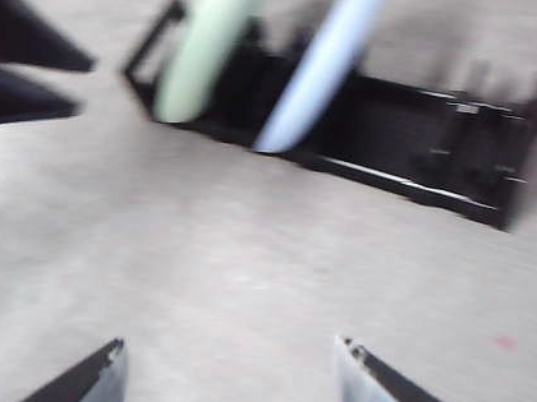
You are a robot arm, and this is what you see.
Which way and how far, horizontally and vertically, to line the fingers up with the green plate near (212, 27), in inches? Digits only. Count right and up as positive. [-0.9, 2.6]
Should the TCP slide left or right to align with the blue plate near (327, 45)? right
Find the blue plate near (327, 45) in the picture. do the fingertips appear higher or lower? lower
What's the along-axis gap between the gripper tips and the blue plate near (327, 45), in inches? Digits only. 13.0
